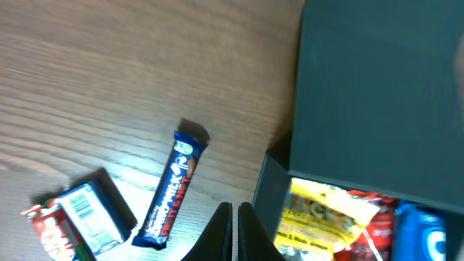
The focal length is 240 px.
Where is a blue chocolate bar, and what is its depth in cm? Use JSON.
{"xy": [150, 238], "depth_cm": 26.3}
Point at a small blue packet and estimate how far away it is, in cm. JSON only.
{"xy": [419, 246], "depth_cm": 23.5}
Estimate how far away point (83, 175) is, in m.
0.261
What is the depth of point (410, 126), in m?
0.234
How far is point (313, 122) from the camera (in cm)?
21.4
